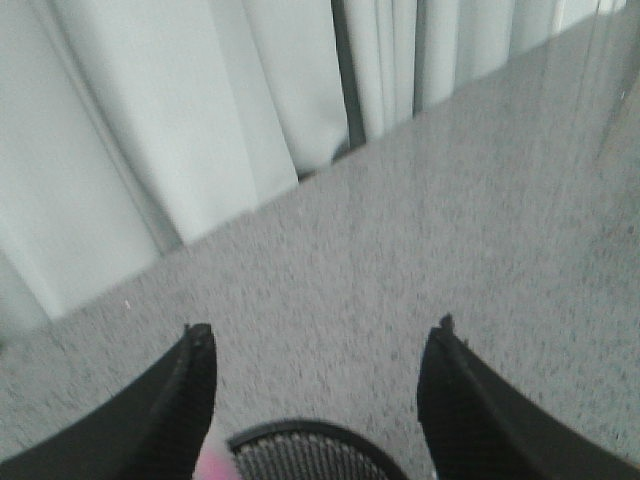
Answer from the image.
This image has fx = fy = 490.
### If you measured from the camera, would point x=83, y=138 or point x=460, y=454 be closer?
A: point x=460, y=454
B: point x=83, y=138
A: point x=460, y=454

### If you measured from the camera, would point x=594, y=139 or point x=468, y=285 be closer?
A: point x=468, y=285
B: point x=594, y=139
A: point x=468, y=285

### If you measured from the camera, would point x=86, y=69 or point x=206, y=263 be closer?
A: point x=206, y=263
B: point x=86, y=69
B: point x=86, y=69

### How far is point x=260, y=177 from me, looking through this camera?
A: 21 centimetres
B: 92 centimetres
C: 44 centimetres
C: 44 centimetres

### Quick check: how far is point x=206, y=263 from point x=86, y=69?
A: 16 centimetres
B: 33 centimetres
A: 16 centimetres

